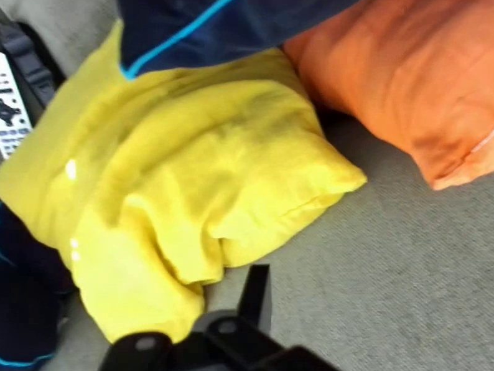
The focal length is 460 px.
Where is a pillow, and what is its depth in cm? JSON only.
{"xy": [175, 167], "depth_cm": 44.5}
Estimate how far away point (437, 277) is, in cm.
41.2
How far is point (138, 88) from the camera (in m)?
0.50
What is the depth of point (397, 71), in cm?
38.5
